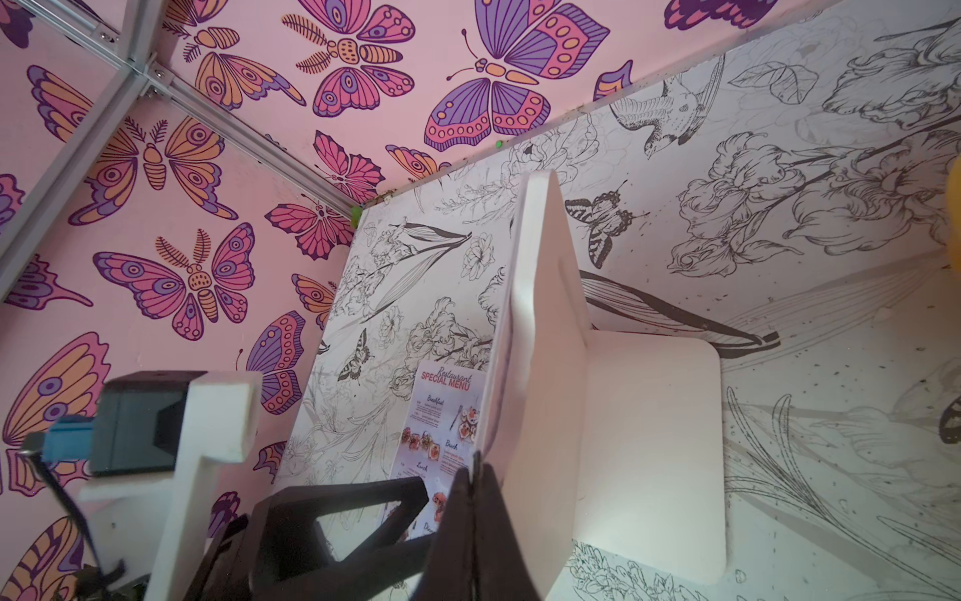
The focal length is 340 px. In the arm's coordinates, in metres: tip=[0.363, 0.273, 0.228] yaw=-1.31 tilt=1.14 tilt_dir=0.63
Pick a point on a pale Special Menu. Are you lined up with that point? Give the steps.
Pale Special Menu: pixel (438, 434)
Going straight down, the gripper lands at: (664, 506)
Gap right in the picture ≈ -0.219 m
Gap up in the picture ≈ 0.068 m
Picture right, in the arm's axes = (cos(yaw), sin(yaw)) = (cos(-1.31), sin(-1.31)) = (0.258, -0.966)
Picture up, in the arm's axes = (-sin(yaw), cos(yaw)) = (0.966, 0.258)
Move = gap right × picture right + gap up × picture up = -0.219 × (0.258, -0.966) + 0.068 × (0.966, 0.258) = (0.009, 0.229) m
Goal = tip + move = (0.363, 0.273) + (0.009, 0.229) = (0.372, 0.502) m
Distance to move = √(0.009² + 0.229²) = 0.229 m
Lined up (within 0.02 m)? 0.229 ≥ 0.02, so no
